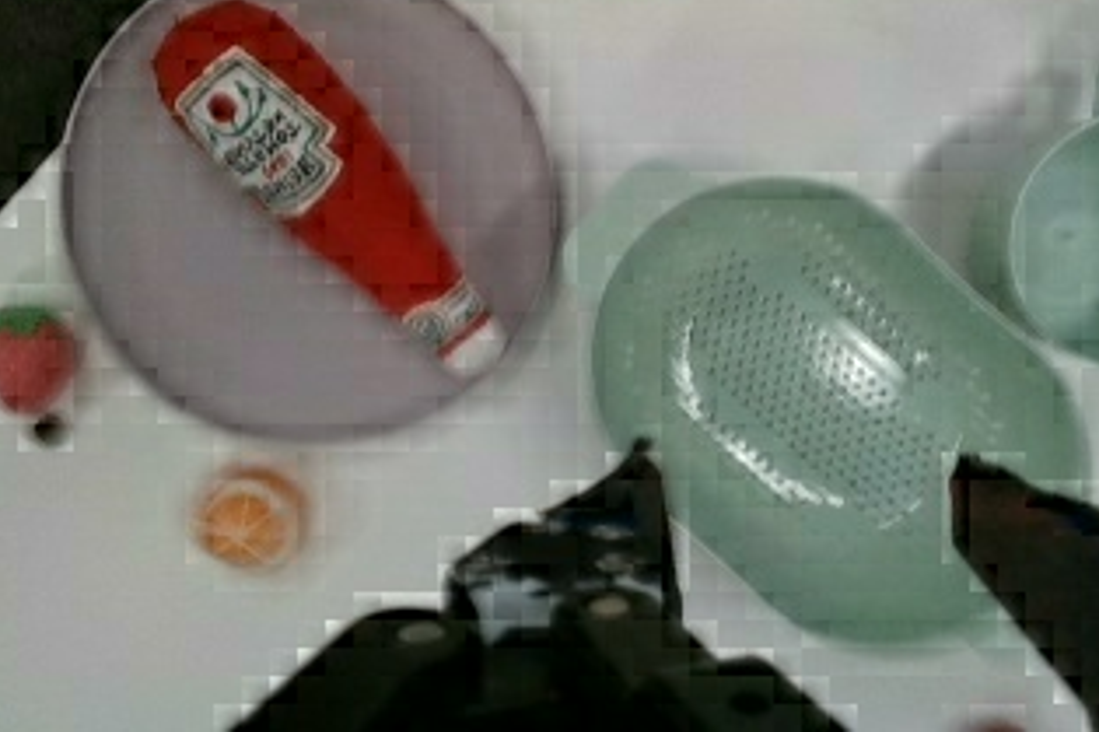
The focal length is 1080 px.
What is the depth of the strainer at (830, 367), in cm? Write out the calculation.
Physical size ~ 17.6 cm
Edges: (686, 525), (932, 257)
Size in pixels = sqrt((932 - 686)**2 + (525 - 257)**2) = 364 px
Distance from the camera = focal length * physical size / size in pixels = 1080 * 17.6 / 364 = 52.2 cm
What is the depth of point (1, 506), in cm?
57.1
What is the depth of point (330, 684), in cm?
9.6
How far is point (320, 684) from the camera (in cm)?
9.6
